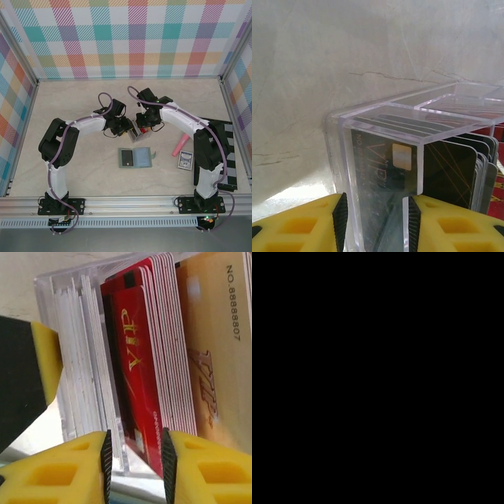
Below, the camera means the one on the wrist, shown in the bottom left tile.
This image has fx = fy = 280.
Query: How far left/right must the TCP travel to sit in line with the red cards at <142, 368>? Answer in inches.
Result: right by 0.1 inches
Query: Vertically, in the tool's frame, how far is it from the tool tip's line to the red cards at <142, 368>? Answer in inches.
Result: up by 0.5 inches
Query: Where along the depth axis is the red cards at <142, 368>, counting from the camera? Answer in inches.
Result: 4.5 inches
